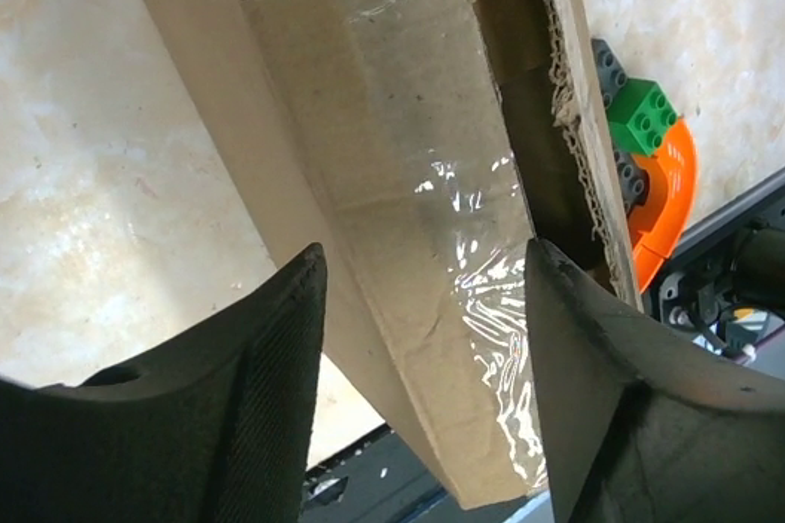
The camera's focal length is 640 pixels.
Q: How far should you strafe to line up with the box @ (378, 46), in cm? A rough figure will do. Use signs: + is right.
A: -1
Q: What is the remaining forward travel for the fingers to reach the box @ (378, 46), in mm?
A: 30
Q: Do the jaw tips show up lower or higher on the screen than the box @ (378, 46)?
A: lower
